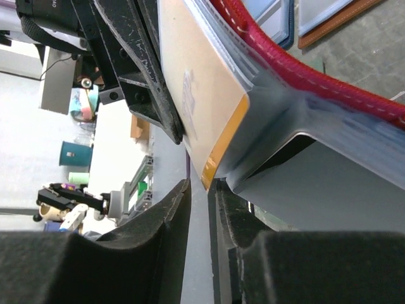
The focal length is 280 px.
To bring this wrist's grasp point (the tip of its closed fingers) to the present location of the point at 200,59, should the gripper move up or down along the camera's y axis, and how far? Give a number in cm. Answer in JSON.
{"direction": "up", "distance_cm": 4.7}

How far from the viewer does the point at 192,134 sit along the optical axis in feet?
0.400

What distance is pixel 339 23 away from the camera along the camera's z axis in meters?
0.264

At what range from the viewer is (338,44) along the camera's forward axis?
268mm

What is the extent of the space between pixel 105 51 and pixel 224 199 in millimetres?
144

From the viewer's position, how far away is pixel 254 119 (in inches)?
3.10

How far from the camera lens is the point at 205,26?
0.254ft

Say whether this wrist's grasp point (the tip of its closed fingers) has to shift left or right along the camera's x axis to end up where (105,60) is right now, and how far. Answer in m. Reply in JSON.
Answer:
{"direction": "left", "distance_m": 0.069}

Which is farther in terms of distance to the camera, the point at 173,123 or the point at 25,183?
the point at 25,183

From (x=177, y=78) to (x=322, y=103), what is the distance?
0.061 meters

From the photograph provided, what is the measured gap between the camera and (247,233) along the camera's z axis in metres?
0.076

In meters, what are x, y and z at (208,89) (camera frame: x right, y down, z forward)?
(0.002, -0.020, 0.089)

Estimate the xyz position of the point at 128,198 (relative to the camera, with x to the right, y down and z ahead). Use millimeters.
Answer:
(-285, 180, 1077)

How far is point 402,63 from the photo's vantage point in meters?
0.206

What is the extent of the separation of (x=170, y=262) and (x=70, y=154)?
2899 millimetres

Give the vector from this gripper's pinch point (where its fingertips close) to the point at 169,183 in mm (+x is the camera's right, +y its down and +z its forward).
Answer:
(-85, 62, 560)

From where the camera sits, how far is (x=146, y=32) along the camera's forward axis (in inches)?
5.88

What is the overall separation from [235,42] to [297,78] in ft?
0.064

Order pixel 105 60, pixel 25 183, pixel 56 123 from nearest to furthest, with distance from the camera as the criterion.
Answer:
pixel 105 60, pixel 25 183, pixel 56 123

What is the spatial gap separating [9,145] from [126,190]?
2.147m

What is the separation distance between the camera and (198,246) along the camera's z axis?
0.487 meters

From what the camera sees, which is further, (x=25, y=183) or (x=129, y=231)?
(x=25, y=183)

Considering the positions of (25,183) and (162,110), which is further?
(25,183)

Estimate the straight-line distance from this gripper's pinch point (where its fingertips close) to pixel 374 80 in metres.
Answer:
0.183

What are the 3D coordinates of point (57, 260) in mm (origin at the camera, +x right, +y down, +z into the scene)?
(-17, 12, 32)

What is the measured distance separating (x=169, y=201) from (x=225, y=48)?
0.061 m

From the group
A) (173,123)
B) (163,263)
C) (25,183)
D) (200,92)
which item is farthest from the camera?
(25,183)
